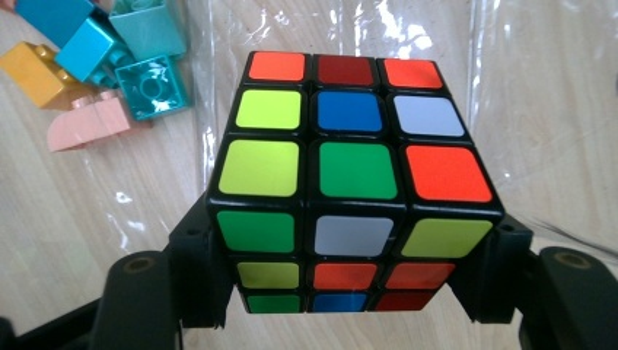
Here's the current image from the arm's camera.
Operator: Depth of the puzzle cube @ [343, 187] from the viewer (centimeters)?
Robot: 6.7 centimeters
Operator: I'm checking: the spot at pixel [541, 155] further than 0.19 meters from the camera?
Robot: yes
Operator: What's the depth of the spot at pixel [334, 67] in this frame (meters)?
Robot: 0.091 meters
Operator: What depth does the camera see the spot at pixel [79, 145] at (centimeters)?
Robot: 18.7 centimeters
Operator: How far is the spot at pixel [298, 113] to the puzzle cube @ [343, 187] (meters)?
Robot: 0.025 meters
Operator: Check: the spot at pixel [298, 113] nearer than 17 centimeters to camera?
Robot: yes
